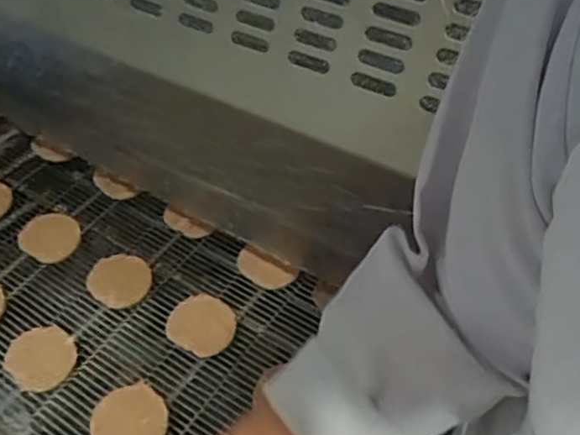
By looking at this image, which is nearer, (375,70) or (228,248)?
(375,70)

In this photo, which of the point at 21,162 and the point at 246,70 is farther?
the point at 21,162

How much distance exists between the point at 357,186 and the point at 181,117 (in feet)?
0.63

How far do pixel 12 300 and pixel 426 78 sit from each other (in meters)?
0.49

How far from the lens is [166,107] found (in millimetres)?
605

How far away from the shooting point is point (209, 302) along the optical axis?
0.66 metres

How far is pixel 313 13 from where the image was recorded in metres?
0.50

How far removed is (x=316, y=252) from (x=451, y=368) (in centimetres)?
23.2

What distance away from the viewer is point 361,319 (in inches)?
15.97

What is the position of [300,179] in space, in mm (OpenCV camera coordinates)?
(9, -34, 550)

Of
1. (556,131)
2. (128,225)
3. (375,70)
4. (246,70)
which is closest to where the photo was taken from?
(556,131)

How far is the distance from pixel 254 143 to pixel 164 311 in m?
0.22

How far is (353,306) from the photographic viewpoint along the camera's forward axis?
0.41m

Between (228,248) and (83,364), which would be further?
(228,248)

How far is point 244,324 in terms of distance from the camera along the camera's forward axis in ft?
2.11

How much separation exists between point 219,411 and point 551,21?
1.555ft

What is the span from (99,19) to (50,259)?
0.912ft

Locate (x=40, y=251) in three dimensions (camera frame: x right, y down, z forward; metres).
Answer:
(-0.288, 0.039, 0.715)

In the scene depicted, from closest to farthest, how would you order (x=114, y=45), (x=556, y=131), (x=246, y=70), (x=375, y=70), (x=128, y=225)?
(x=556, y=131)
(x=375, y=70)
(x=246, y=70)
(x=114, y=45)
(x=128, y=225)

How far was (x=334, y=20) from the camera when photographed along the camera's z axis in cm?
48.9

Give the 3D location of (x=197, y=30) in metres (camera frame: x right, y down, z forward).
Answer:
(-0.082, -0.166, 0.550)

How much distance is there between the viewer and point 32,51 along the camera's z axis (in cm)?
66.2

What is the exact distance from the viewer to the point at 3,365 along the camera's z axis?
618 mm
